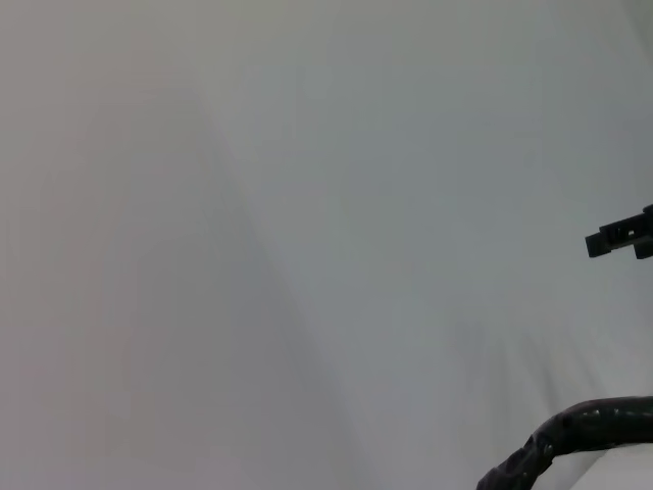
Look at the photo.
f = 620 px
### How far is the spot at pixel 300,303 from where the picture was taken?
That's 45.1 cm.

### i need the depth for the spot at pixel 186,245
The spot at pixel 186,245 sits about 41.0 cm away.

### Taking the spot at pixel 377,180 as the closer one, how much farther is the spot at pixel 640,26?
38.4 cm farther.

